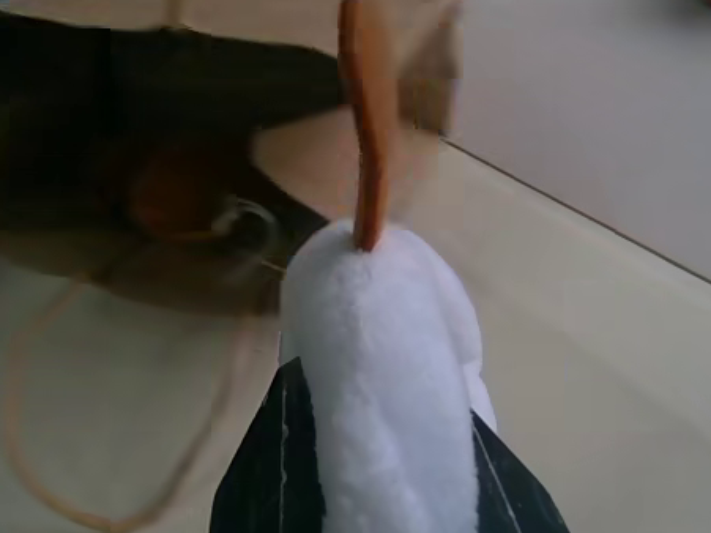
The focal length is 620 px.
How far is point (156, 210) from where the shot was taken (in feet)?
0.837

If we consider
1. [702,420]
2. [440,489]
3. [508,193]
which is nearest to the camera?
[440,489]

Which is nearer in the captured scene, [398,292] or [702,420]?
[398,292]

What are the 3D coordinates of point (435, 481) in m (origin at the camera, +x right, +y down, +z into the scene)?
(0.008, 0.021, 0.060)

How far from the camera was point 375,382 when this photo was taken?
0.063 meters

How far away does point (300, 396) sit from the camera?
0.069m

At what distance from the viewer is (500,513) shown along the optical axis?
61 millimetres

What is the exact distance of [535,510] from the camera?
6.2 centimetres

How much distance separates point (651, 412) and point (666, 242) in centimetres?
7.4

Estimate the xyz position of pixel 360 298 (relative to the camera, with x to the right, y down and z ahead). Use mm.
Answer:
(1, 4, 69)

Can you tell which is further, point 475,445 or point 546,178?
point 546,178

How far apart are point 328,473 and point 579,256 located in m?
0.203

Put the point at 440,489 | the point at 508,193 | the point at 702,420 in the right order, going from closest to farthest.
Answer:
the point at 440,489 < the point at 702,420 < the point at 508,193

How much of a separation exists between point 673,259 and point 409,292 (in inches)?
7.71

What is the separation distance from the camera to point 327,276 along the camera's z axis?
2.90 inches

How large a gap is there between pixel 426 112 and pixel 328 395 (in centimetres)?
25.9

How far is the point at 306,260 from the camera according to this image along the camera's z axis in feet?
0.261

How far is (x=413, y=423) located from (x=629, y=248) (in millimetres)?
204

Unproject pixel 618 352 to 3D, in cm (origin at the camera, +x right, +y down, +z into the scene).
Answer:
(8.7, 2.9, 21.2)

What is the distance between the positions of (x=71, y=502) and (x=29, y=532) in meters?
0.017

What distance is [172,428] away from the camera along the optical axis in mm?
221

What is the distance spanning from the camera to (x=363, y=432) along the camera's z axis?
0.200 feet

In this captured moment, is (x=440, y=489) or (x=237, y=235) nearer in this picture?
(x=440, y=489)
